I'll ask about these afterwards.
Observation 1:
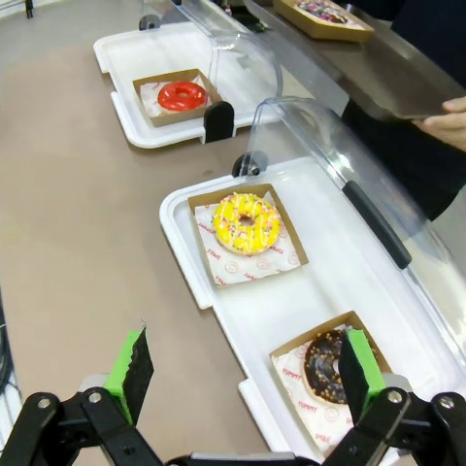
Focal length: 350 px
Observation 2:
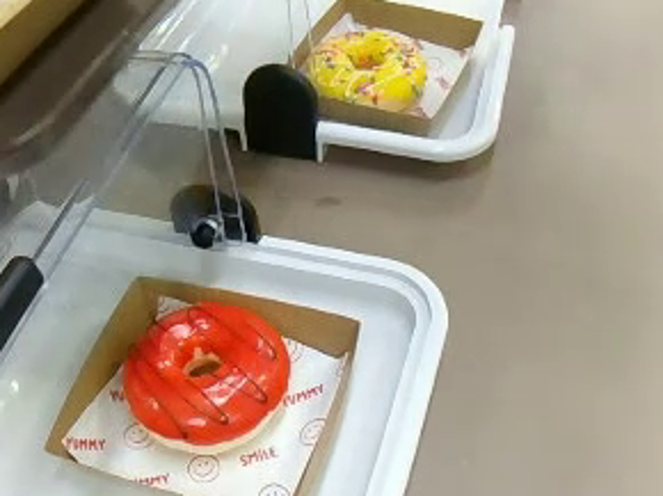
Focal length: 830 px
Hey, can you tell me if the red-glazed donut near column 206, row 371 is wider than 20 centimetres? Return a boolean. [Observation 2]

False

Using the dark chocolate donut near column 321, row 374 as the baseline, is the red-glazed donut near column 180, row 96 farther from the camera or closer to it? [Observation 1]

Farther.

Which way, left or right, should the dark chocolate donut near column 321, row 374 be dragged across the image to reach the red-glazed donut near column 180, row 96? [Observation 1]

Left.

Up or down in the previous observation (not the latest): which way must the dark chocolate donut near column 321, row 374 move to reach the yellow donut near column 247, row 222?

Up.

